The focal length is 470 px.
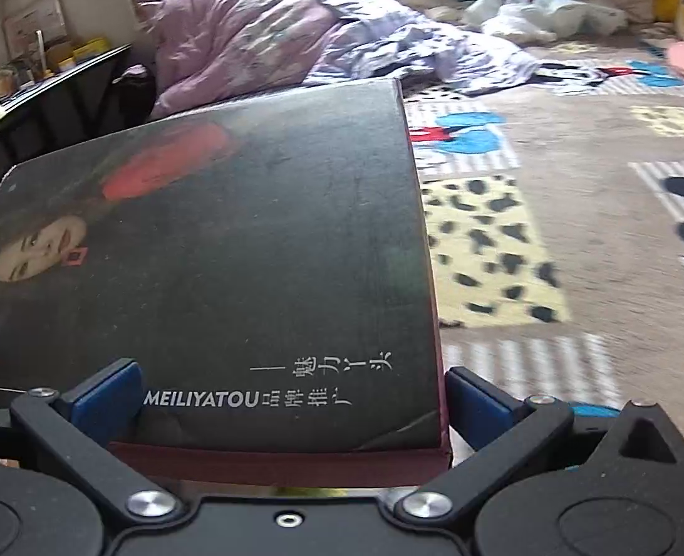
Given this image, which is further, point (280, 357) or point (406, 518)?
point (280, 357)

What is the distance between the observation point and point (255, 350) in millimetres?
129

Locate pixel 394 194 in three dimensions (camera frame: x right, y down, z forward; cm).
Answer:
(1.8, -2.9, 15.9)

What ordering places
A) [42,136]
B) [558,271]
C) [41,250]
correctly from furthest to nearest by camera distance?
[42,136], [558,271], [41,250]

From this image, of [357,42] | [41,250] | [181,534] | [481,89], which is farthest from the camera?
[357,42]

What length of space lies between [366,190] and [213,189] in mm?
60

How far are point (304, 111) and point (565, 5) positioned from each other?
1260 mm

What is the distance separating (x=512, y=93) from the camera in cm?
78.5

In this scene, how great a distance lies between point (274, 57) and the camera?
1071mm

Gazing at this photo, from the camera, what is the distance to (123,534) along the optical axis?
0.157 ft

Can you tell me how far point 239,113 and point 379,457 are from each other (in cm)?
16.6

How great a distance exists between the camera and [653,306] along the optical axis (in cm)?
33.4

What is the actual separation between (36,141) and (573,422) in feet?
7.743

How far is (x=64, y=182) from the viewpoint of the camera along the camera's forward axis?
0.668 ft

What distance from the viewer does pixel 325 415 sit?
4.52 inches

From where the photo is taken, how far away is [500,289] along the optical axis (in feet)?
1.280

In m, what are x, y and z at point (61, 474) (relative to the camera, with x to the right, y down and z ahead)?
(-0.044, 0.032, 0.060)

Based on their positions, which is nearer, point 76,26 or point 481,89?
point 481,89

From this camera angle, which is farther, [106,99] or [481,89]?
[106,99]

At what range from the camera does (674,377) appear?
0.906ft

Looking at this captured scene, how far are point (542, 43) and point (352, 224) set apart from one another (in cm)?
121.4

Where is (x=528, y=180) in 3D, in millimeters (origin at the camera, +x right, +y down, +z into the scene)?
(228, -115, 526)

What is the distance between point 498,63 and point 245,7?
0.682 meters
